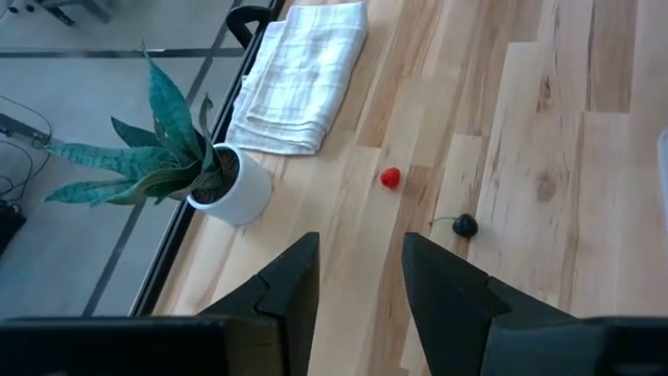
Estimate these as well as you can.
Q: From the camera's view, to catch the potted plant before it topples sideways into the small dark berry at (464, 226), put the support on its right or left side?
A: Right.
Q: Is it untrue that the potted plant is not left of the red berry at (390, 177)?
A: Yes.
Q: Suppose the picture were reflected as in a mirror. Where would the small dark berry at (464, 226) sit relative to the gripper, left or right?
A: Left.
